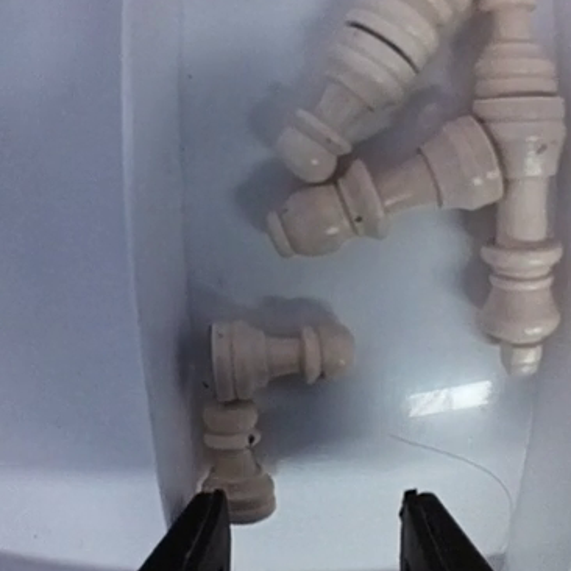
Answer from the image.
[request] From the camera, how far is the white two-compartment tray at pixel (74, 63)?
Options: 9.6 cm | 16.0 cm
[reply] 9.6 cm
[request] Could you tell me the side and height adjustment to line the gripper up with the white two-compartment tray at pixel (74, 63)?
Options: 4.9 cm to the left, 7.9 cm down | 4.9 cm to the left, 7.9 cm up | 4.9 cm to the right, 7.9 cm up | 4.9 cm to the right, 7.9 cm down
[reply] 4.9 cm to the left, 7.9 cm up
